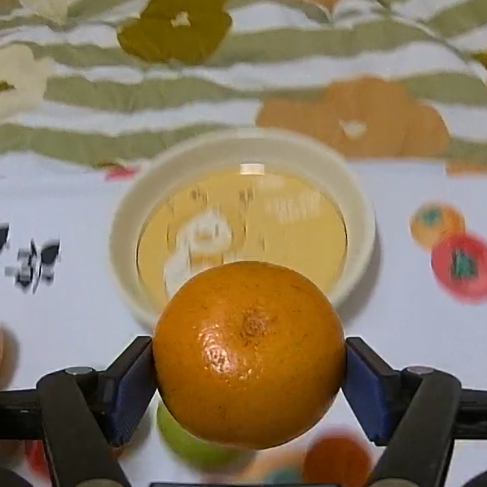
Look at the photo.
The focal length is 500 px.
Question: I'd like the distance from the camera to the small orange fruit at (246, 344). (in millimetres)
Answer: approx. 117 millimetres

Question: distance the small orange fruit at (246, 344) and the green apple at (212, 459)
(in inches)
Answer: approx. 6.9 inches

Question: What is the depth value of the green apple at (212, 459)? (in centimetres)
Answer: approx. 25.8 centimetres

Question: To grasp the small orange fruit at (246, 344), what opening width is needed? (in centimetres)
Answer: approx. 4.9 centimetres

